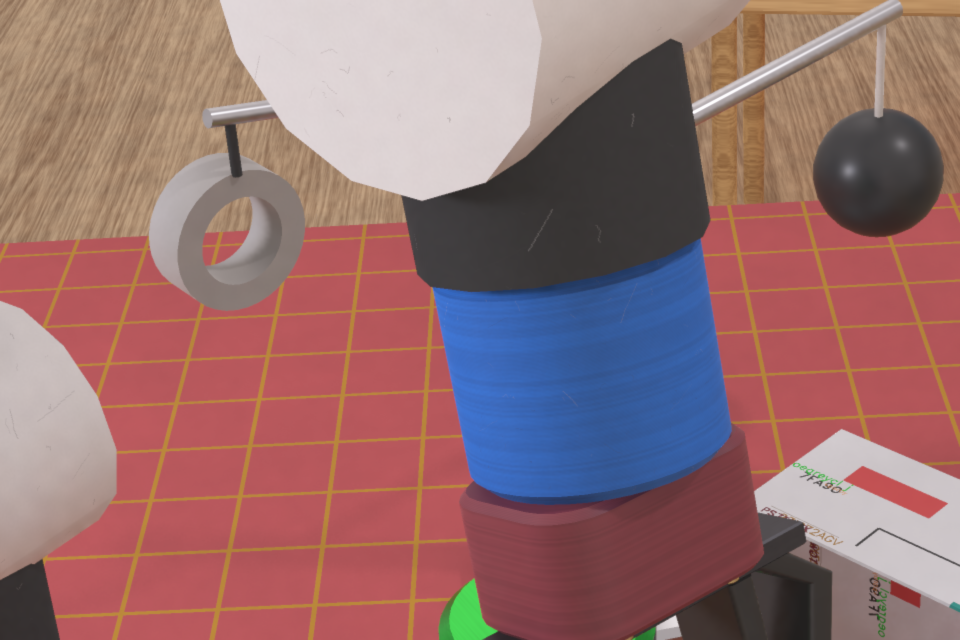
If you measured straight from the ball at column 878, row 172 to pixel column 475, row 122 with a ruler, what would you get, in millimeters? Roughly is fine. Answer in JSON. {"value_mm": 503}
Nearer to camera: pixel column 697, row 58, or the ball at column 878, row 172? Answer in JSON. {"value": "ball at column 878, row 172"}
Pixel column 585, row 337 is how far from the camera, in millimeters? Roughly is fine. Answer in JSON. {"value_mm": 419}
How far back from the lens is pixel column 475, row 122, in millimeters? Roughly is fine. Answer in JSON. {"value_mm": 393}
